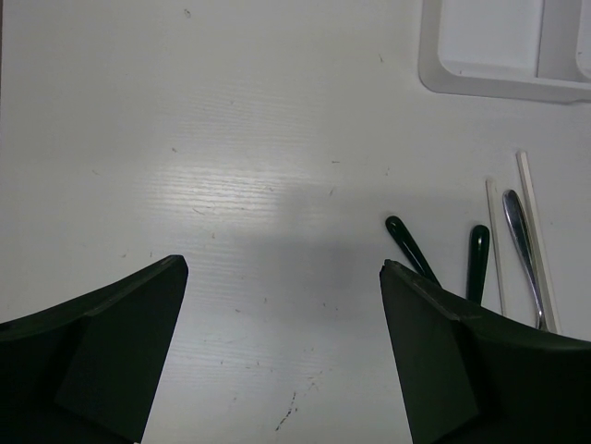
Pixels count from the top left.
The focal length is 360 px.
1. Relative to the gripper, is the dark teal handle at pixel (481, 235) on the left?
nope
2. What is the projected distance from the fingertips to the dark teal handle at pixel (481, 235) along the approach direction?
approx. 111 mm
